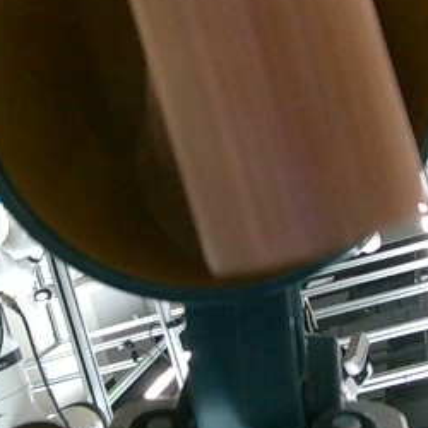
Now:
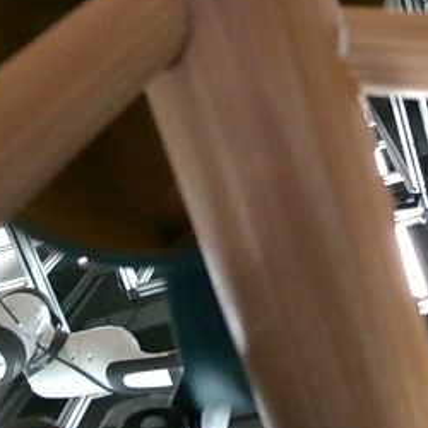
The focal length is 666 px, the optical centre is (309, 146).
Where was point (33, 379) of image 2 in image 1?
out of view
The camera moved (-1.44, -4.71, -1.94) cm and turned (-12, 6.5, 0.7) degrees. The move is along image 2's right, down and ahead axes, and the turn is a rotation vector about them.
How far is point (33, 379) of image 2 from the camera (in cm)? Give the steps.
In image 1: out of view, so can't triangulate
Depth ~ 112.5 cm
